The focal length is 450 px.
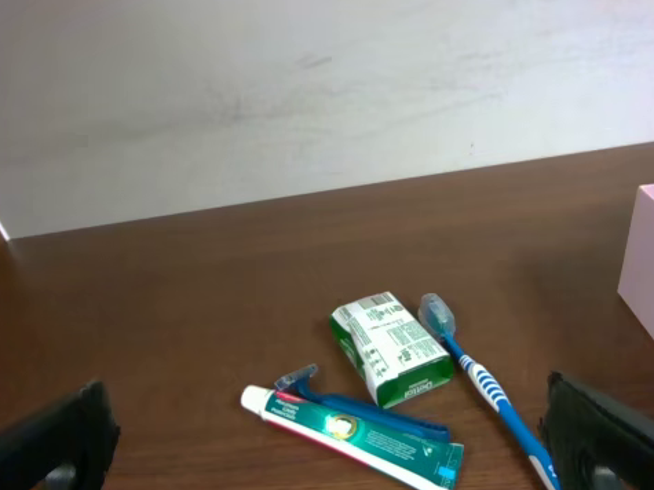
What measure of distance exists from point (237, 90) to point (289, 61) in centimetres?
7.6

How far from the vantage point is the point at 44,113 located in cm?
58.9

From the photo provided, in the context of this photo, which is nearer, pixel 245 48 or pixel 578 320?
pixel 578 320

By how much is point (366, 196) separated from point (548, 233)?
0.232 meters

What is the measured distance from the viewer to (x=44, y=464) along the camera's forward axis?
0.241 feet

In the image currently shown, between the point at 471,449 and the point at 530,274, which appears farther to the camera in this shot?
the point at 530,274

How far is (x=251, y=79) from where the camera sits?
21.96 inches

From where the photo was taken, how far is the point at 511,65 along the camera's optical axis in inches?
21.18

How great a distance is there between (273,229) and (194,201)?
0.517 feet

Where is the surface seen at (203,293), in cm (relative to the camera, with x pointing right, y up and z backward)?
(-12.7, -5.0, -46.0)

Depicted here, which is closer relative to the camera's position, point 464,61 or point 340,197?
point 464,61

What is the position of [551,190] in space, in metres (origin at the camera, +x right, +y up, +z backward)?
(0.262, 0.064, -0.516)

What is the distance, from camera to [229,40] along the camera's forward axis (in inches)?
21.11

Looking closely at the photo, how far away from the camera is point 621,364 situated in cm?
29.3

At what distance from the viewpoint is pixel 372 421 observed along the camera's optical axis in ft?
0.897

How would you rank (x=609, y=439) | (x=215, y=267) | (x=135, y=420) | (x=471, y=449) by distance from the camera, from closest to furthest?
(x=609, y=439) → (x=471, y=449) → (x=135, y=420) → (x=215, y=267)

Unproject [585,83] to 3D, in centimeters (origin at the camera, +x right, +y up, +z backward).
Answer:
(32.1, 20.1, -54.5)

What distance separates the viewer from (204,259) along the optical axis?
52.1cm

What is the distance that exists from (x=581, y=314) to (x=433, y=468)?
17.8cm

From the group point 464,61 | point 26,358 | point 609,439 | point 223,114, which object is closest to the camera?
point 609,439

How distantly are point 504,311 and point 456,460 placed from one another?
0.472 feet

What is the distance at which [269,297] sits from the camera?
1.418ft

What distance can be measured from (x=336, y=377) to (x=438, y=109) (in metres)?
0.386
